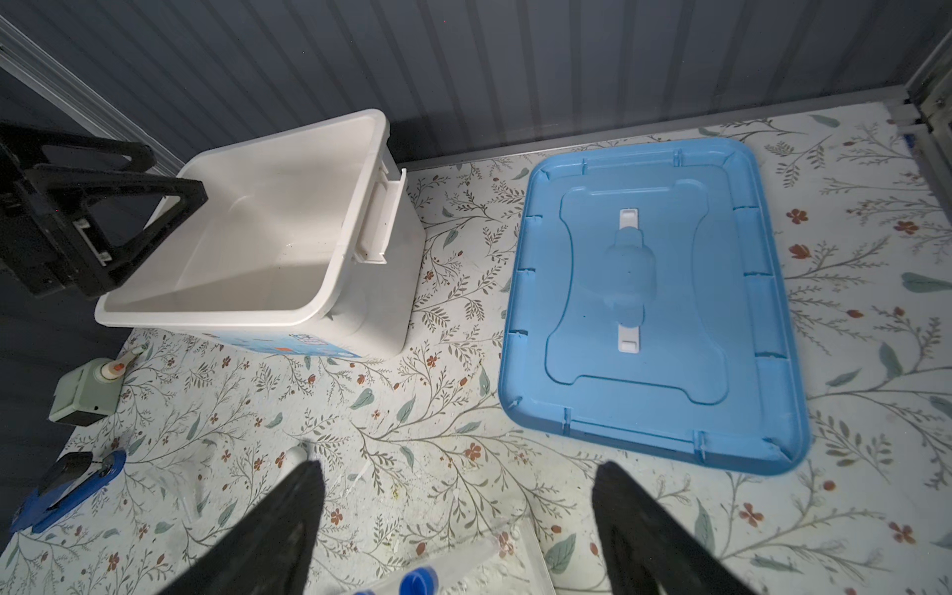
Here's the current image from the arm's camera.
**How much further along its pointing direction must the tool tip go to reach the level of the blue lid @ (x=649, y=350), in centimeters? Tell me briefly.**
19.9 cm or so.

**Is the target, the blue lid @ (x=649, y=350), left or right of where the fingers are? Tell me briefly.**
My answer: right.

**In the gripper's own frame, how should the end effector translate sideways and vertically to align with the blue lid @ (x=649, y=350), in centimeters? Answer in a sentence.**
Go 18.8 cm right and 10.6 cm down.

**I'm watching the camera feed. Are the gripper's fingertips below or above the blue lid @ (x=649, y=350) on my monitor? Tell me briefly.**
The gripper's fingertips appear below the blue lid @ (x=649, y=350) in the photo.

